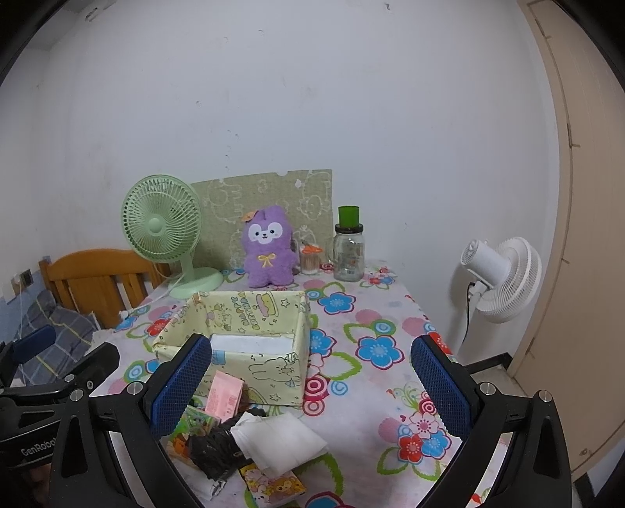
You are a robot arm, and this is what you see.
Input: Quick one: depth of the pink pack at (224, 394)? No need to be exact.
Output: approximately 244 mm
Input: Quick one: depth of the purple plush at (267, 246)? No need to be exact.
Output: approximately 605 mm
Input: Quick one: depth of the yellow cartoon-print box at (273, 367)? No need to be exact.
Output: approximately 249 mm
Input: Quick one: depth of the green desk fan at (163, 230)? No need to be exact.
Output: approximately 466 mm
Input: Quick one: depth of the toothpick holder at (311, 259)? No need to be exact.
Output: approximately 662 mm
Input: Quick one: depth of the white folded cloth at (279, 437)? No need to be exact.
Output: approximately 201 mm
